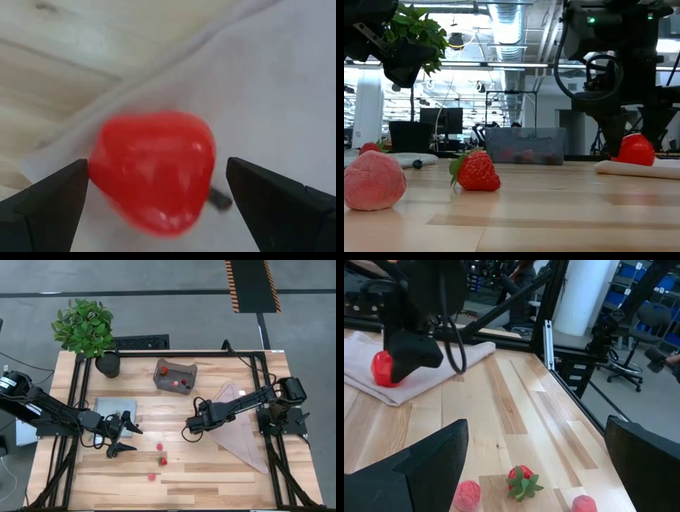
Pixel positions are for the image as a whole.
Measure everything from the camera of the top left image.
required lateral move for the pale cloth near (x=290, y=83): Right
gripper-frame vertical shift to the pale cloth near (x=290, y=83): 3.1 centimeters up
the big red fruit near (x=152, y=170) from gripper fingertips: 1.4 centimeters
